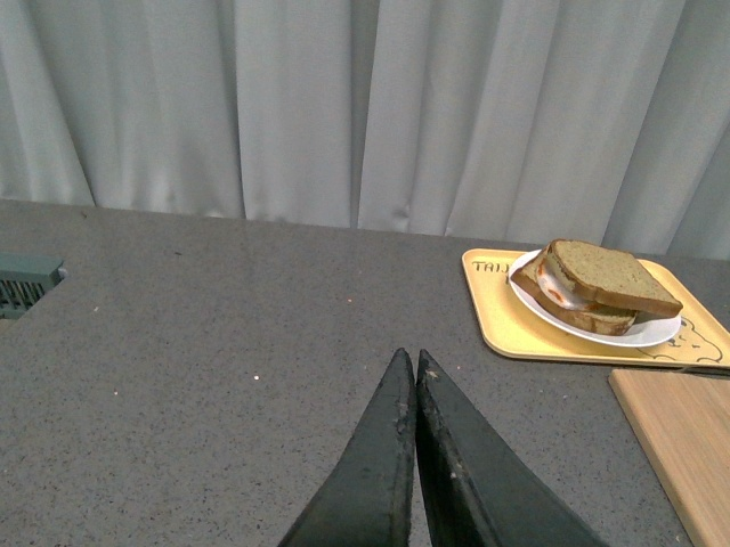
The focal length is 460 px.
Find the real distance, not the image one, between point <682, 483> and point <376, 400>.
0.42 m
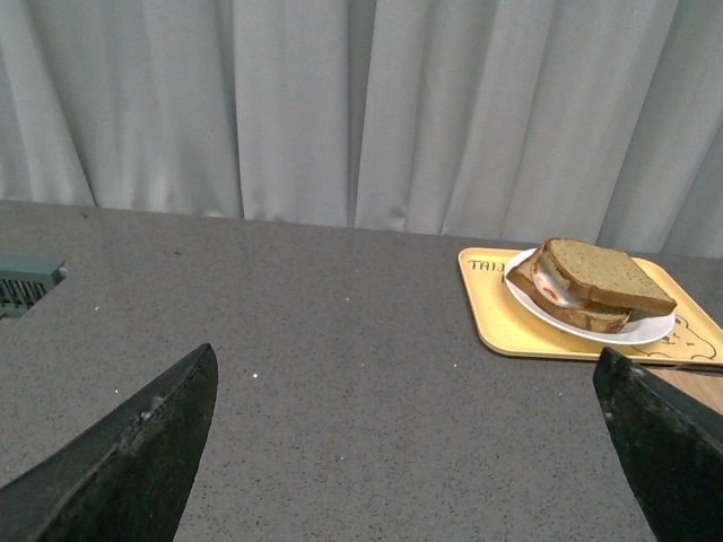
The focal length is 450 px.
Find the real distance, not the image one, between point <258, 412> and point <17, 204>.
0.63 m
